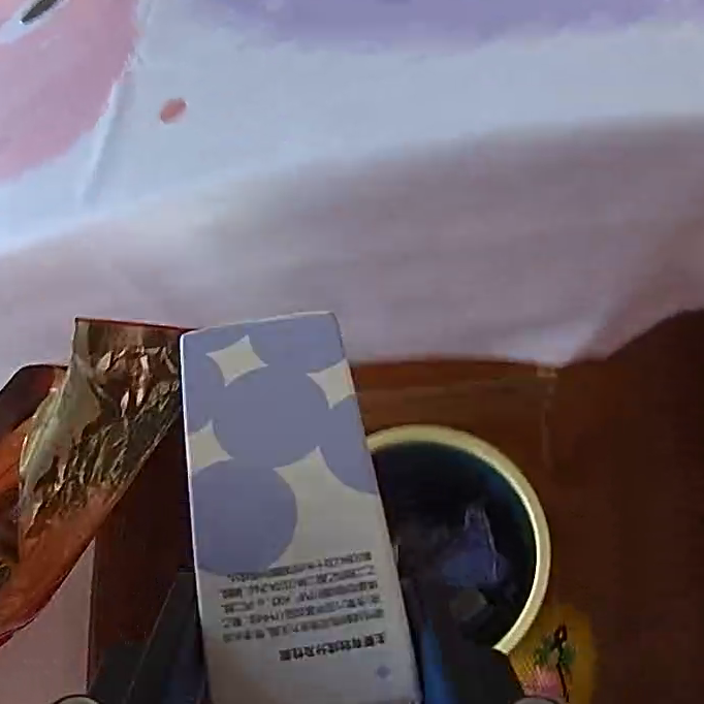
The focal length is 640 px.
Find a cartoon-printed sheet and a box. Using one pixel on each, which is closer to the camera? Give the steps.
Cartoon-printed sheet: pixel (489, 83), depth ≈ 19.8 cm
Box: pixel (312, 669), depth ≈ 10.1 cm
Compare the depths: 10.1 < 19.8
Answer: box
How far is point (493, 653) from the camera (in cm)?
9.5
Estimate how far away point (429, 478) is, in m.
0.68
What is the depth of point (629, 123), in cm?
17.7
